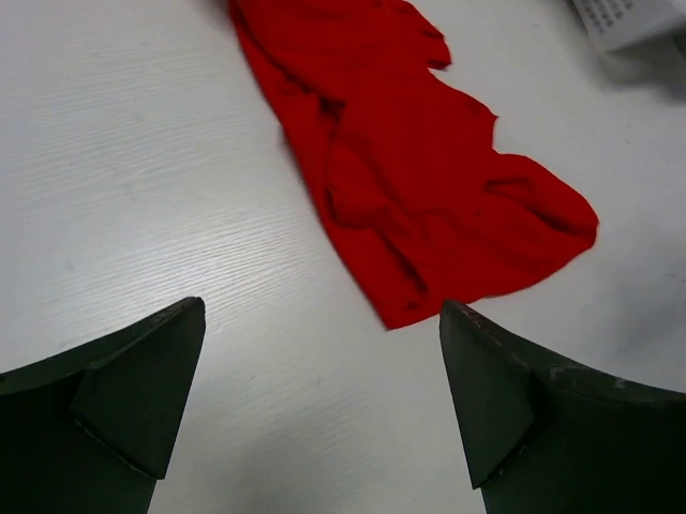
| camera range to the spot at column 669, row 187 | 499 millimeters |
| less depth (the spot at column 116, row 313 vs the spot at column 180, row 117) | The spot at column 116, row 313 |
| the spot at column 389, row 455 range from camera | 316 millimeters |
| farther object (the spot at column 658, row 82 | the spot at column 571, row 409) | The spot at column 658, row 82 |
| the spot at column 311, row 155 range from camera | 338 millimeters |
| real distance the spot at column 389, row 455 to the spot at column 116, row 313 | 222 millimeters |
